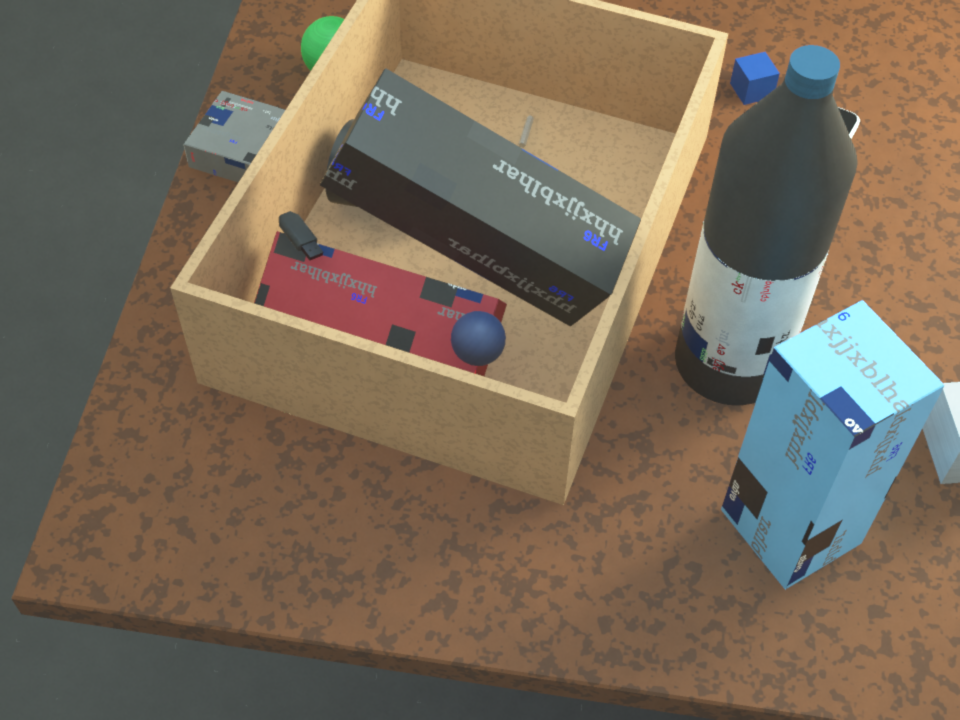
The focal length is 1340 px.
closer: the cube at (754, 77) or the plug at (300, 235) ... plug
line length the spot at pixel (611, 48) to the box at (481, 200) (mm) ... 291
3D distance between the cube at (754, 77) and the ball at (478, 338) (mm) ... 426
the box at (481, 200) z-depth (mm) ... 930
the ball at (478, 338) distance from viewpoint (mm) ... 950
